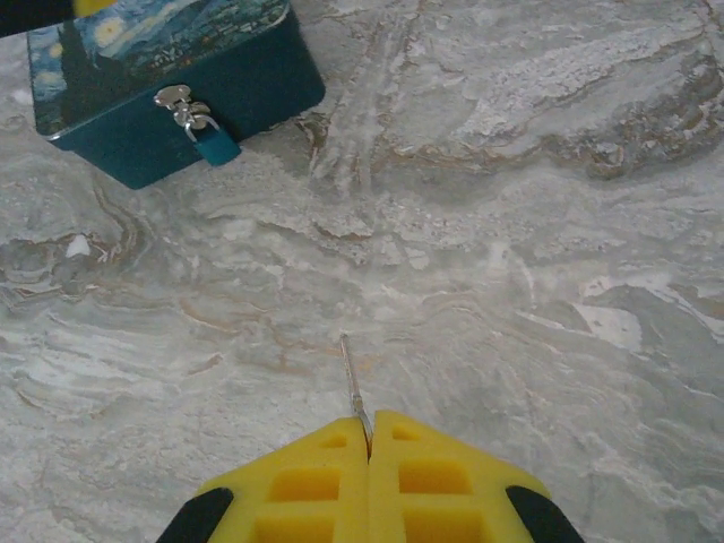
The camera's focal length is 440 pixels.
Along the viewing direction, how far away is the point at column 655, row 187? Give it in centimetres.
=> 24.6
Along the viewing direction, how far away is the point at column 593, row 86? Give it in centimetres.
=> 27.2
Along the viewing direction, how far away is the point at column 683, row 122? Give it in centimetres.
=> 25.3
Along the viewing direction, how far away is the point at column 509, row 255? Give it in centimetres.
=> 25.4
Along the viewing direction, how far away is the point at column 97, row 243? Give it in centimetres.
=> 32.7
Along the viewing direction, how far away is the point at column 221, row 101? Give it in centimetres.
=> 28.3
